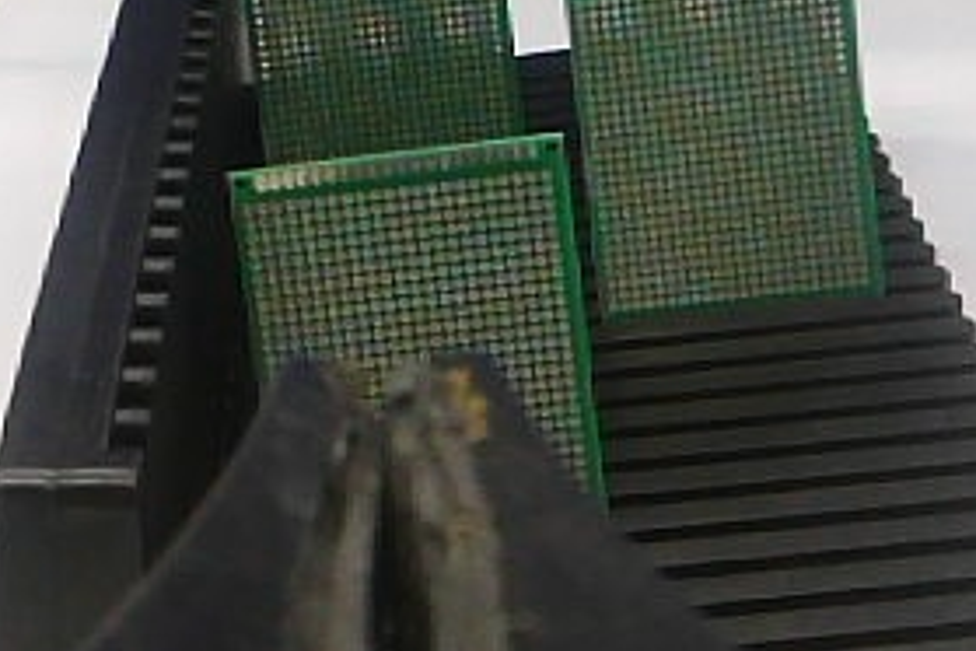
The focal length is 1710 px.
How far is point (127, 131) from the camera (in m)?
0.311
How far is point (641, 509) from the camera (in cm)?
31.4
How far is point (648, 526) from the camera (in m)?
0.307
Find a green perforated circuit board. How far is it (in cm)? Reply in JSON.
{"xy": [393, 260], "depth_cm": 30.4}
